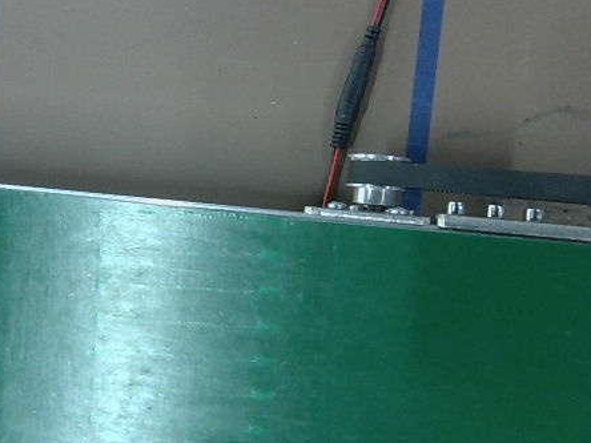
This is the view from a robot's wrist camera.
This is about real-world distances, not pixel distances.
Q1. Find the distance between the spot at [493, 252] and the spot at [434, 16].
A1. 12.9 cm

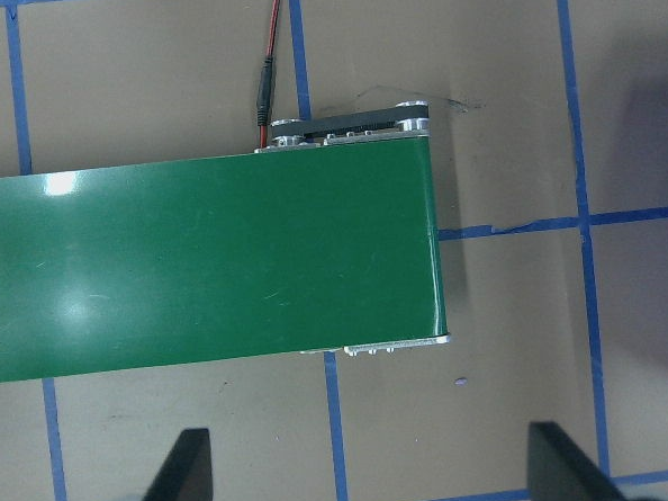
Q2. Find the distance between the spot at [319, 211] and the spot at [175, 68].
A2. 18.6 cm

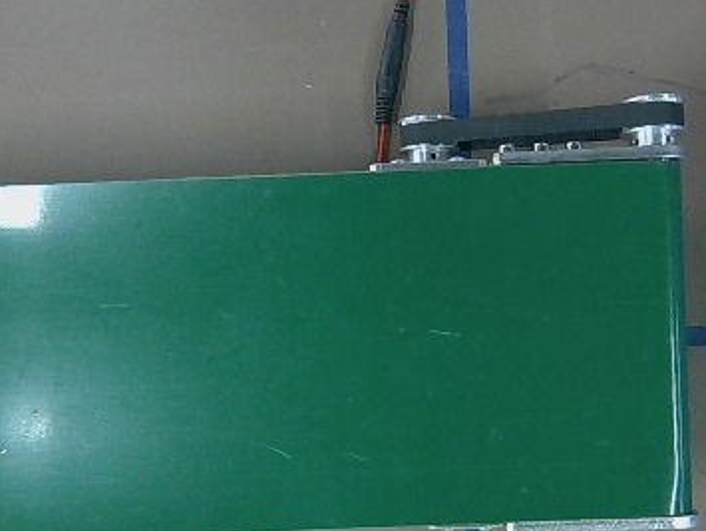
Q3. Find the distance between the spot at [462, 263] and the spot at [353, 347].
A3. 5.7 cm

